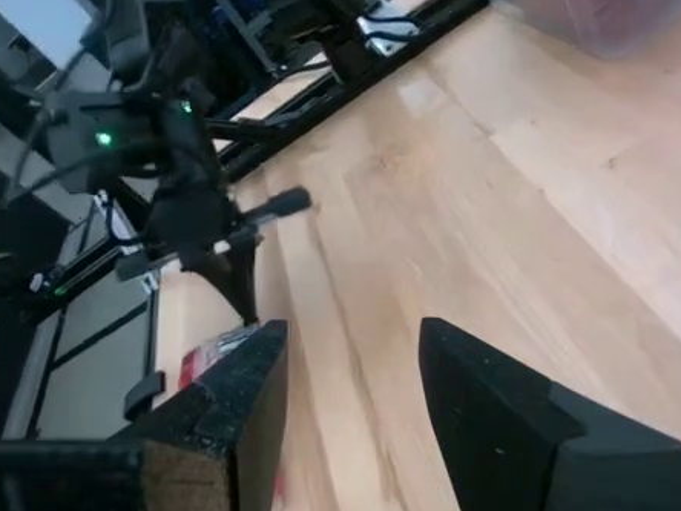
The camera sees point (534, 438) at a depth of 6 centimetres.
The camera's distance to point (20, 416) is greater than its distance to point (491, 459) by 210 centimetres.
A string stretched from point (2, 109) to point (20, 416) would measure 218 centimetres.
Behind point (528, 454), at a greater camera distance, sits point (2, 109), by 47 centimetres.
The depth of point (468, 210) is 43 centimetres.
